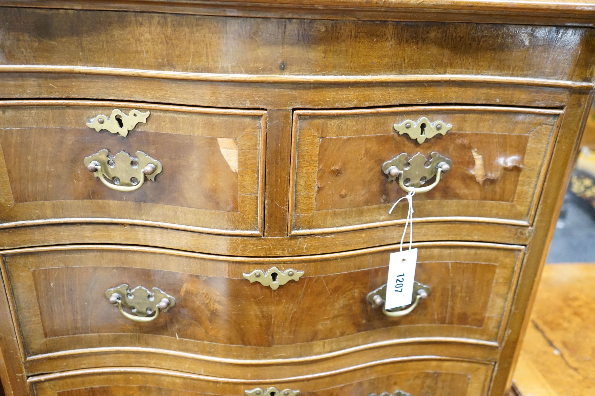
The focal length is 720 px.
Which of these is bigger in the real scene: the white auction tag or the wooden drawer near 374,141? The wooden drawer.
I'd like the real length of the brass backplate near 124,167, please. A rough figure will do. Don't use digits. Nine centimetres.
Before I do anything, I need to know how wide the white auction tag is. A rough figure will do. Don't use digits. Three centimetres.
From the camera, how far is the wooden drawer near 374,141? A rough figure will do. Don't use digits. Eighty centimetres.
